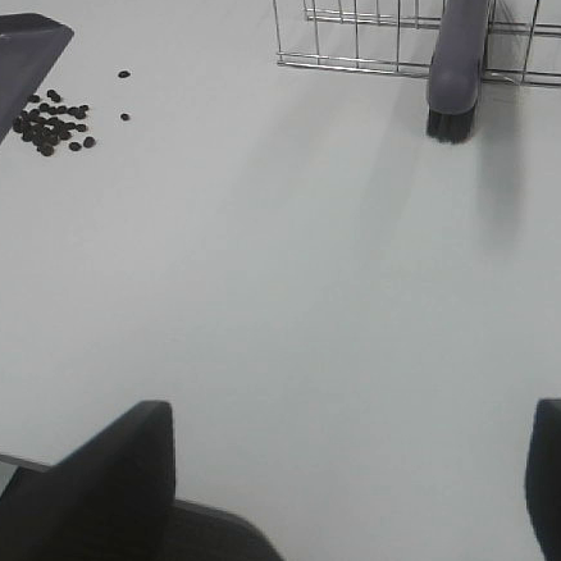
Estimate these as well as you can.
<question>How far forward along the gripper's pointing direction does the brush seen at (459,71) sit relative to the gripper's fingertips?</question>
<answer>Around 10.2in</answer>
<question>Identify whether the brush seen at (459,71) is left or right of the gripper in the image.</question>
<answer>Right</answer>
